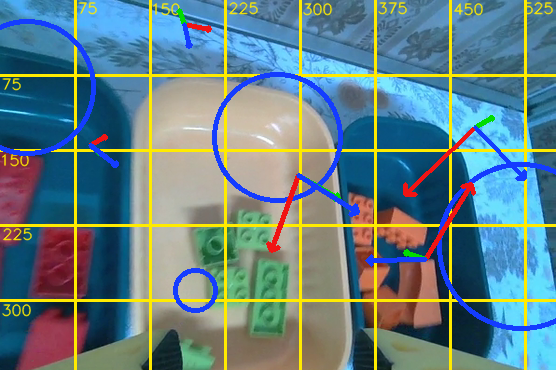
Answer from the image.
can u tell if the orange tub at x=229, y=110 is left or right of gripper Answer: Left, as far as I can tell.
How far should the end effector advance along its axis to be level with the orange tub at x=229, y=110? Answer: Approximately 0.251 m.
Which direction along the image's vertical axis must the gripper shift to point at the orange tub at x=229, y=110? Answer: The gripper should go up.
